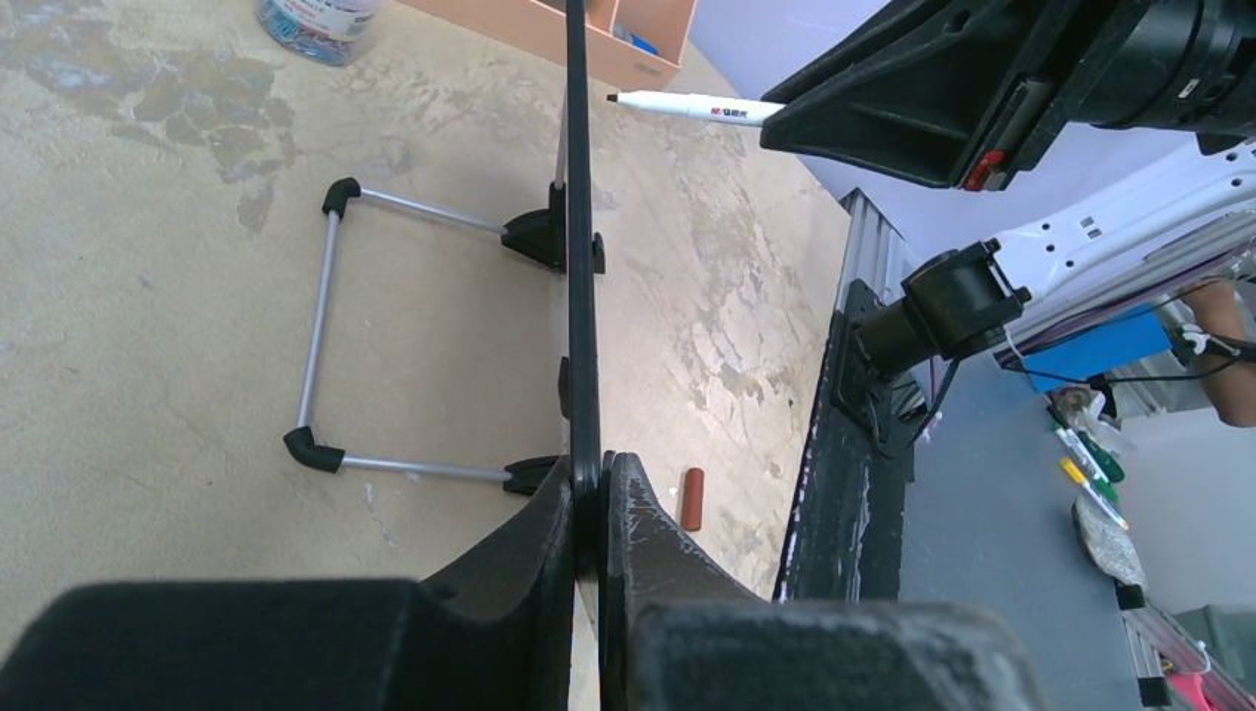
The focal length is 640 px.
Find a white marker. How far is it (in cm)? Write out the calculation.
Pixel: (744, 111)
Edge pixels: (609, 95), (769, 115)
Span in pixels = sqrt((769 - 609)**2 + (115 - 95)**2) = 161 px
True span ~ 6.7 cm
Depth = focal length * true span / span in pixels = 640 * 6.7 / 161 = 26.6 cm
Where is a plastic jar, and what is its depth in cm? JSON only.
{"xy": [316, 28], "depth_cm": 35.3}
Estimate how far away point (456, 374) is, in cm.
33.9
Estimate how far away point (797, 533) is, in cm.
44.9
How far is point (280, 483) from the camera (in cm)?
26.3
